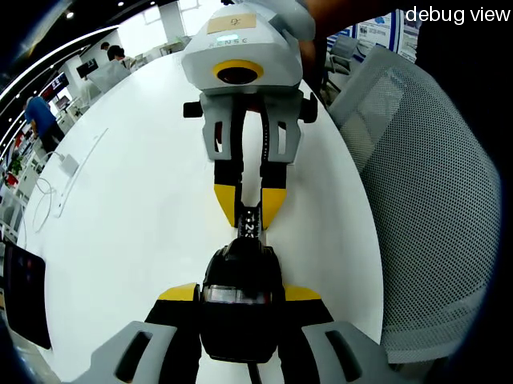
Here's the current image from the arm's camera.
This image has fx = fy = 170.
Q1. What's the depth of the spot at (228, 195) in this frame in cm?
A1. Somewhere near 16.0 cm.

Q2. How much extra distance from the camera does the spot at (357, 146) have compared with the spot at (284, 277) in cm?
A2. The spot at (357, 146) sits 8.9 cm further back.

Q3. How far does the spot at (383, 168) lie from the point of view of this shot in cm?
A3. 18.8 cm.

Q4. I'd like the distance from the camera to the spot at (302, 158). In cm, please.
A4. It's roughly 22.2 cm from the lens.

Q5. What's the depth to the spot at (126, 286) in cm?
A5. 15.0 cm or so.

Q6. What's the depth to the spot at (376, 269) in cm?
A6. Around 14.2 cm.

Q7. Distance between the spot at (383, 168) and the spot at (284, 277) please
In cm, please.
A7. That's roughly 20.9 cm.

